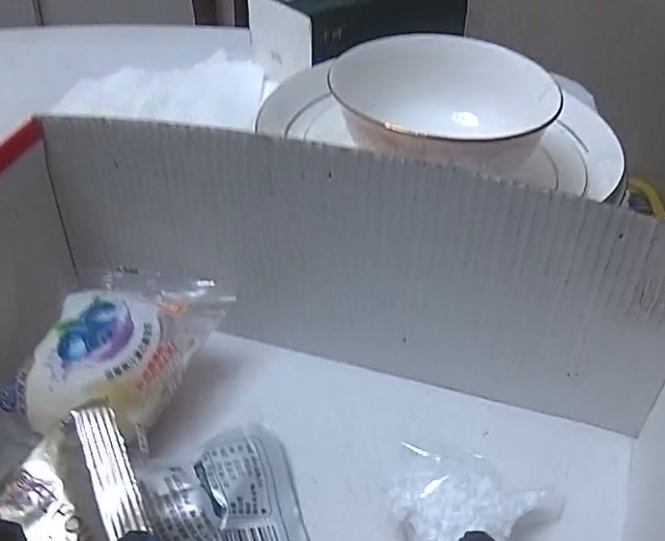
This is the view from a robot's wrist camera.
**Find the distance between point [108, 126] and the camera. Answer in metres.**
Somewhere near 0.282 metres.

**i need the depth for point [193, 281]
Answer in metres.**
It's about 0.316 metres away.

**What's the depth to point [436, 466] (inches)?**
10.8 inches.

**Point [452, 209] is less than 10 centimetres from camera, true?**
no

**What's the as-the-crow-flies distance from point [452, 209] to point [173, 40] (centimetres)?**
I get 45.3 centimetres.

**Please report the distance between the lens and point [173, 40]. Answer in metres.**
I'd estimate 0.622 metres.

